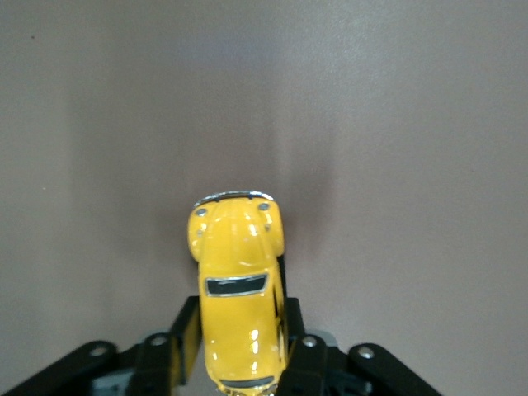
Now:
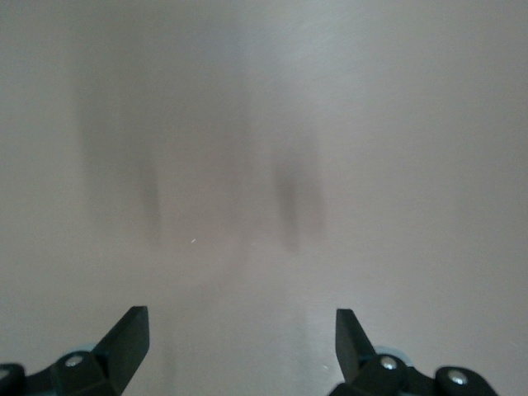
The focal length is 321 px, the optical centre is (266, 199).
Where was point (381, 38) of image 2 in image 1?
[506, 293]
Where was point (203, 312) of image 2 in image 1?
out of view
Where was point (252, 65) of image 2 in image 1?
[341, 307]
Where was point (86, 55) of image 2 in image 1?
[130, 268]
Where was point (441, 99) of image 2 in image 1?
out of view
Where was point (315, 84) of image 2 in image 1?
[415, 338]
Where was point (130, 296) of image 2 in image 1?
out of view
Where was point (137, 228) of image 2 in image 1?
out of view
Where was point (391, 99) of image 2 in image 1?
[505, 365]
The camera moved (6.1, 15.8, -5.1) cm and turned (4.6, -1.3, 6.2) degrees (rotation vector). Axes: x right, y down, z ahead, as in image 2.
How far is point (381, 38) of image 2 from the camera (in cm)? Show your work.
Match in image 1: (506, 293)
Lens distortion: small
Corrected for the turn = (506, 293) rotated by (-4.6, 1.3, -6.2) degrees = (534, 295)
Shift in y = 295 − 38 = 257 px
Pixels from centre = 295 − 199 = 96 px
Depth = (focal length × move down − pixels from centre × move ahead) / shift = (321 × 15.8 − 96 × (-5.1)) / 257 = (5071.8 − (-489.6)) / 257 = 5561.4 / 257 = 21.6 cm
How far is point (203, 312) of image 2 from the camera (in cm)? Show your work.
Match in image 1: out of view, so can't triangulate
Depth by eye ≈ 22.3 cm
